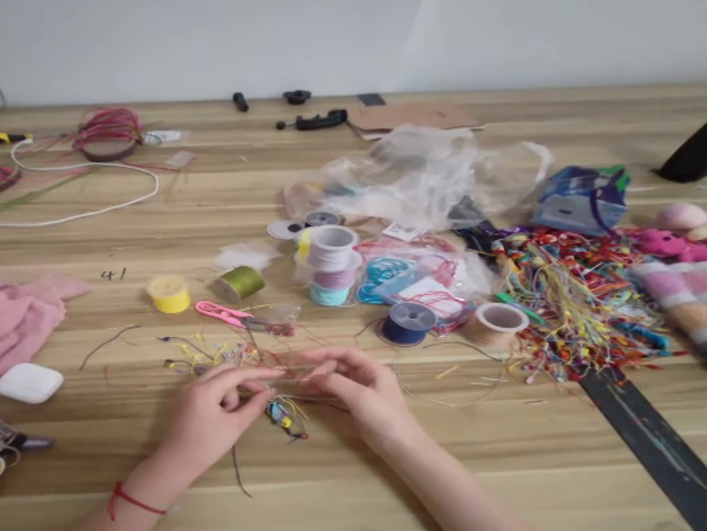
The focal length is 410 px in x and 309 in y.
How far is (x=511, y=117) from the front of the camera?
3.350 feet

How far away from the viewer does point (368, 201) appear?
600 millimetres

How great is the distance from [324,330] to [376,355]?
0.07 m

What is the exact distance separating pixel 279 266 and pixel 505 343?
0.931ft

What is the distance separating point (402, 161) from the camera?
607 mm

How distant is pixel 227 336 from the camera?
428mm

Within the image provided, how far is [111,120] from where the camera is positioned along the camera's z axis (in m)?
0.79

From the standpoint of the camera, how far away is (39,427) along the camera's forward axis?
0.986ft

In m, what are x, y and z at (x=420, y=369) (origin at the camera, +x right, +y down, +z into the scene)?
(0.068, 0.144, 0.444)

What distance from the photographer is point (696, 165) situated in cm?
85.6

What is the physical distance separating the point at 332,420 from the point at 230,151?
2.247 ft

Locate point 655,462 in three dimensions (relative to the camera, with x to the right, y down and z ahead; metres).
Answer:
(0.257, 0.232, 0.410)

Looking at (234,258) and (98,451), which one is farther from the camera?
(234,258)

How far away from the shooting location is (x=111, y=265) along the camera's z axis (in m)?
0.50

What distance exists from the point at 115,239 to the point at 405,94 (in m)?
0.84

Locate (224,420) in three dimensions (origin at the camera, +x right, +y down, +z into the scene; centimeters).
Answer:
(-10.1, 16.5, 29.6)

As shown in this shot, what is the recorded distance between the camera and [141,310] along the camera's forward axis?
44.1 centimetres

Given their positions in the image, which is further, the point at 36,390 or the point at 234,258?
the point at 234,258

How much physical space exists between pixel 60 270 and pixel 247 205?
1.034ft

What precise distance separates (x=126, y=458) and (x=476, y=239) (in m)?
0.56
